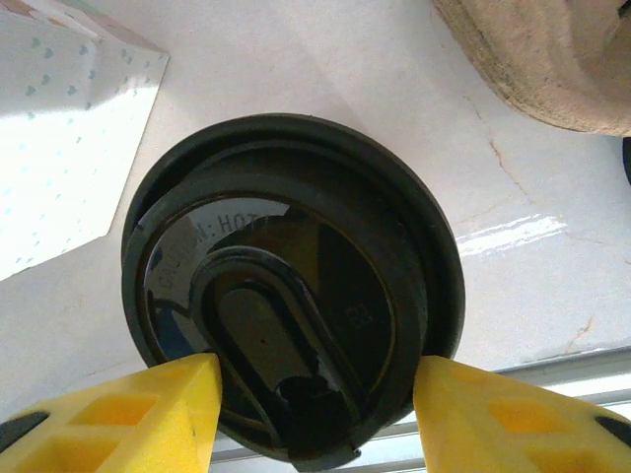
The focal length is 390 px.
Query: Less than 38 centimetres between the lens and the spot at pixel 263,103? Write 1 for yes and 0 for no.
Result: 1
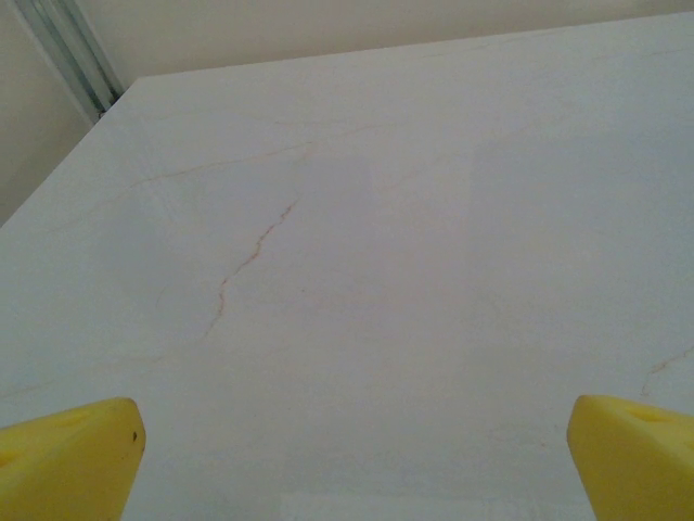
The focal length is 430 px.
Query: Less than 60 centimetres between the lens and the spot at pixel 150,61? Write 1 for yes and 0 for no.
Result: 1
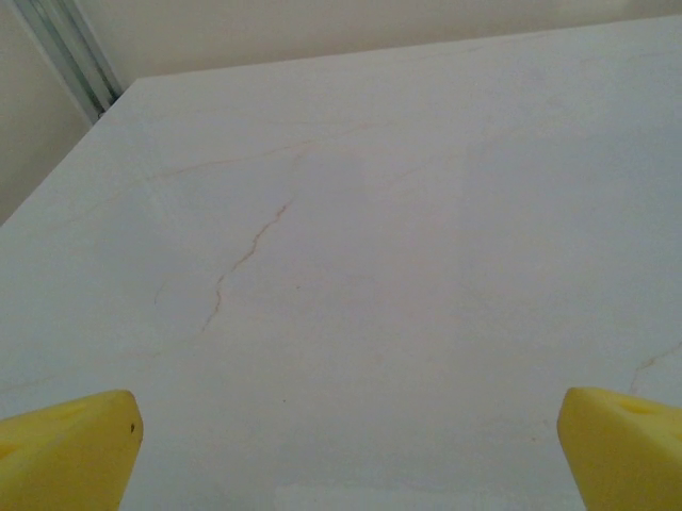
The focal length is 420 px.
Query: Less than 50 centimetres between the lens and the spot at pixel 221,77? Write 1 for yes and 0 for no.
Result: 1
